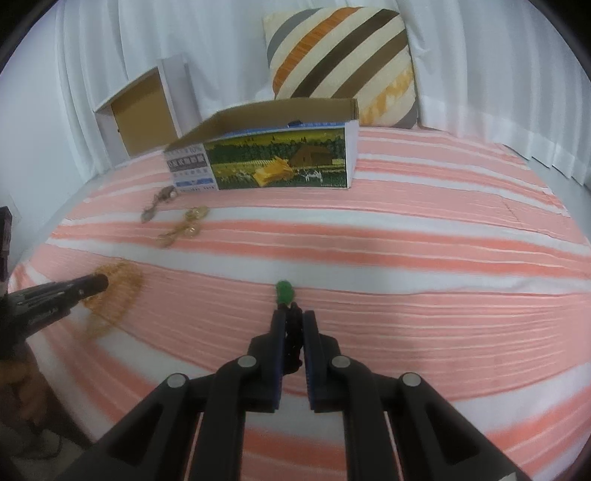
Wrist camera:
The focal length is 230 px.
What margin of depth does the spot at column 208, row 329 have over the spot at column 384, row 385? The spot at column 208, row 329 is 9.4cm farther back.
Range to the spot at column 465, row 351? 11.0cm or so.
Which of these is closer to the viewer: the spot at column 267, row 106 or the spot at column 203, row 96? Pretty sure it's the spot at column 267, row 106.
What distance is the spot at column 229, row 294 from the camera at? Maybe 17.8cm.
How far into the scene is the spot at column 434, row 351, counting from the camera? Maybe 11.7cm.
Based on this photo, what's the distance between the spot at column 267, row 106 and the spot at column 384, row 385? Best guess: 46.9cm.
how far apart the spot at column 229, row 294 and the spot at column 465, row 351 About 18.6cm apart.
